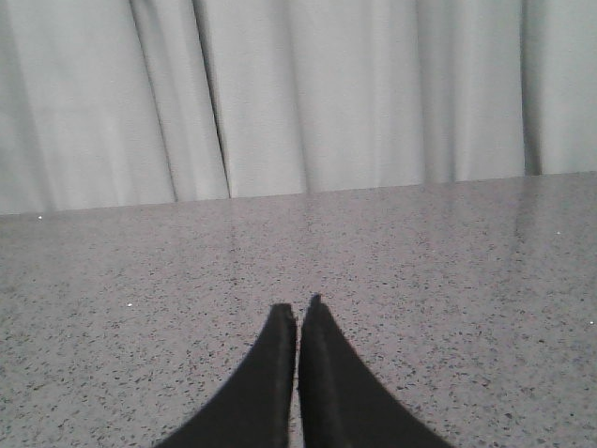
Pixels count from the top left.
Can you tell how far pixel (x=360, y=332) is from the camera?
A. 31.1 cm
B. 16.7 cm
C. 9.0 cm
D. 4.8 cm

A

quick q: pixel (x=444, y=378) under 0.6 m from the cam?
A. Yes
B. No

A

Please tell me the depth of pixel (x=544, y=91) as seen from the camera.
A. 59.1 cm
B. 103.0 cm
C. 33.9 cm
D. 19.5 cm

A

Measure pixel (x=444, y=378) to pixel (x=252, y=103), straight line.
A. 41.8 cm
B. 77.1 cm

A

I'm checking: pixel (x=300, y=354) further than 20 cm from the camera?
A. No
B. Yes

A

